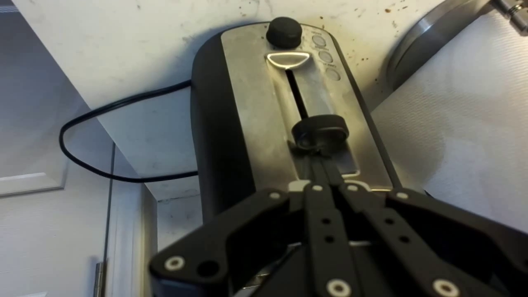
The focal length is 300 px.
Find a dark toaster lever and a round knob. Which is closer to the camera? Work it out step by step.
Dark toaster lever: at (320, 129), depth ≈ 18.5 cm
Round knob: at (284, 32), depth ≈ 23.7 cm
Compare the depths: 18.5 < 23.7
Answer: dark toaster lever
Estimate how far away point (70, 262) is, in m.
0.505
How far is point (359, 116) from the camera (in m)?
0.226
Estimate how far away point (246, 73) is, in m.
0.232
